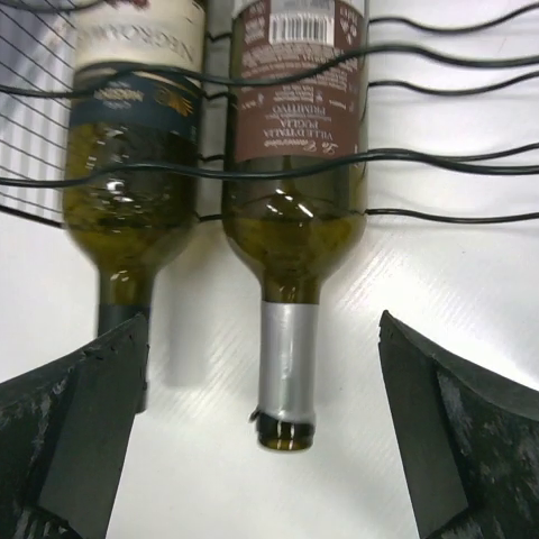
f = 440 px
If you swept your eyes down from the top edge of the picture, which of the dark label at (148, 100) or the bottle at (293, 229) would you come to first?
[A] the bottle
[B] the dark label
B
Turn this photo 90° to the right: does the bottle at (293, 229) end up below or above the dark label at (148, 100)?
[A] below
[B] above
A
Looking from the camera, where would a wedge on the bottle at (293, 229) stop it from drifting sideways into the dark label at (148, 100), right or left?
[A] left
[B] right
A
